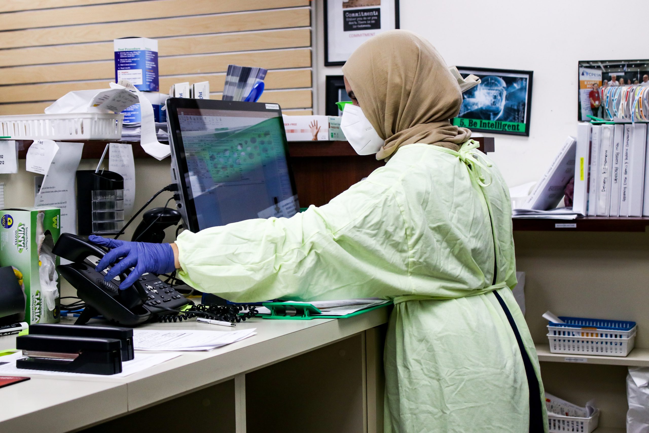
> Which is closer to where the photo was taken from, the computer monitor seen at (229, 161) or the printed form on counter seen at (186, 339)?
the printed form on counter
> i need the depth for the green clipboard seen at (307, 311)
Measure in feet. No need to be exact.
about 6 feet
